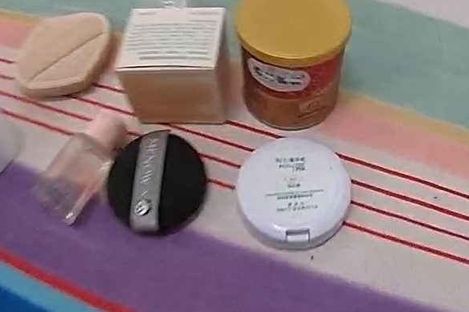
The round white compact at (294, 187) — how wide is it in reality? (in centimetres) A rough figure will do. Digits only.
6
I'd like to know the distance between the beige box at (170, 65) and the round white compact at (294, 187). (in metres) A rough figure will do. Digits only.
0.09
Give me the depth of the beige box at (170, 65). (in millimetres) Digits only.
228
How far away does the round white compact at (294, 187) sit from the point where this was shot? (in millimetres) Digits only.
240
